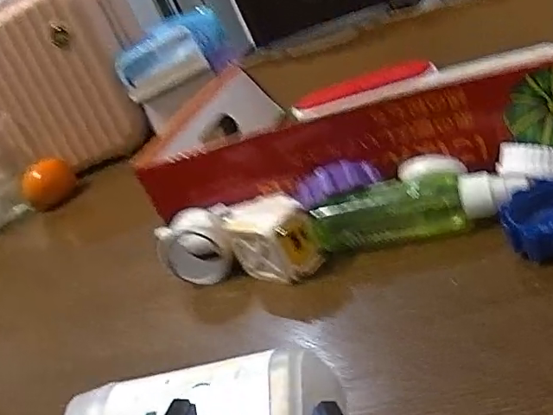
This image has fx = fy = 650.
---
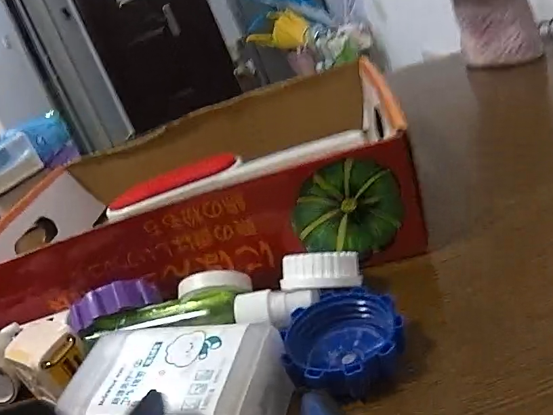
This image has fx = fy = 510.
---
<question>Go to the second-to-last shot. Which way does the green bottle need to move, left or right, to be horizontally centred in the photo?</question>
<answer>left</answer>
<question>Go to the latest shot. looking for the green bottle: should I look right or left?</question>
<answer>left</answer>
